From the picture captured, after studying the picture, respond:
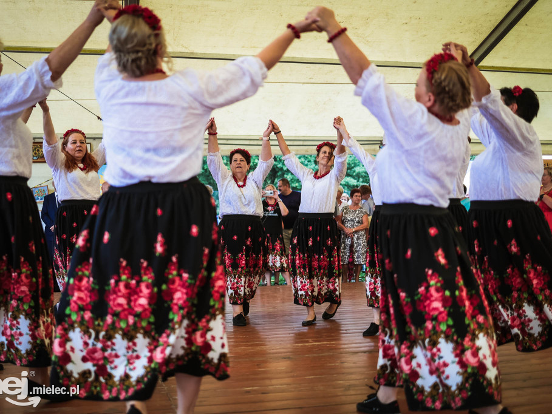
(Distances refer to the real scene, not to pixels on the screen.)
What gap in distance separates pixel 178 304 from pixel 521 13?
643 centimetres

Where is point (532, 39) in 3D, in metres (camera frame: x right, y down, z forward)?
(3.52, -2.30, 6.94)

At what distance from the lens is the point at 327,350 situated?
3.42m

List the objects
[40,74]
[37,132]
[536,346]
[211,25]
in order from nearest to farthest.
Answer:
[40,74], [536,346], [211,25], [37,132]

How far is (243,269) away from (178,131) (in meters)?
3.15

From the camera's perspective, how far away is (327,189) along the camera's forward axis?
4531 mm

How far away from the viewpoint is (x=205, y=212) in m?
1.75

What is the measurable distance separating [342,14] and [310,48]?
69 centimetres

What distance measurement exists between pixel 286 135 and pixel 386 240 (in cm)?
629

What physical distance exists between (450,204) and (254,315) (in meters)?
2.44

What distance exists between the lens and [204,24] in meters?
6.29

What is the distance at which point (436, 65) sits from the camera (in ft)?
5.80

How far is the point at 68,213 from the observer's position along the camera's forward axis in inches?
159

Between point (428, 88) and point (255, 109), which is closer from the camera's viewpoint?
point (428, 88)

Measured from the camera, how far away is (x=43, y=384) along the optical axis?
2341 millimetres

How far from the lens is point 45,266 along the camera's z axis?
244 cm

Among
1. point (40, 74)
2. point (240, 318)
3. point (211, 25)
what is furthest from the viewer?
point (211, 25)

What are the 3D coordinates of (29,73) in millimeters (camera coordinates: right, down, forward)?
(-927, -504, 1942)

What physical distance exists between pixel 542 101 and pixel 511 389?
6.81m

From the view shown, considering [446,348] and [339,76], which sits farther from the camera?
[339,76]

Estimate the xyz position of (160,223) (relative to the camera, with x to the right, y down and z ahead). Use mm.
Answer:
(-382, 53, 1690)

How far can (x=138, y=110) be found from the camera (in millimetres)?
1648
